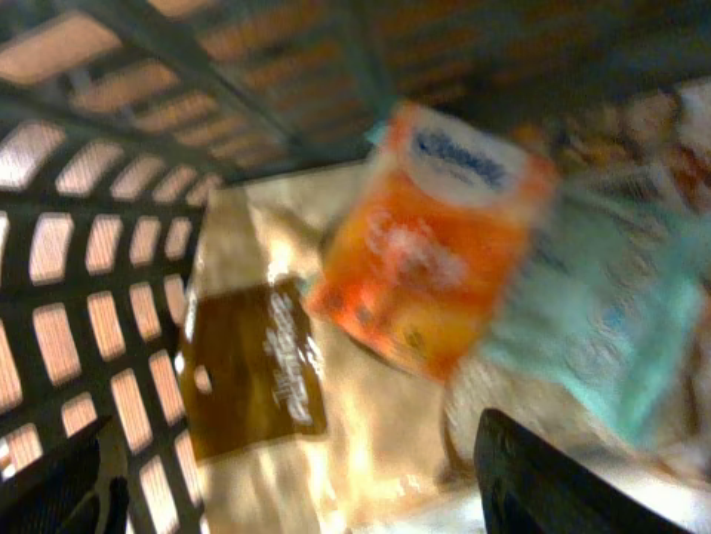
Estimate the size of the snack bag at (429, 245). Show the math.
True size ≈ 7.2 cm
Opposite edges: (380, 352), (482, 134)
Size in the image = √((482 − 380)² + (352 − 134)²) = 241 px
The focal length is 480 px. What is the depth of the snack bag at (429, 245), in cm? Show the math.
Distance = focal length × true size ÷ size in the image = 480 × 7.2 ÷ 241 = 14.3 cm
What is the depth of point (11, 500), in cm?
6.2
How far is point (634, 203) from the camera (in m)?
0.153
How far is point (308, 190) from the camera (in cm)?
20.9
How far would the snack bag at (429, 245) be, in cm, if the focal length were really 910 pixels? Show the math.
Distance = focal length × true size ÷ size in the image = 910 × 7.2 ÷ 241 = 27.2 cm
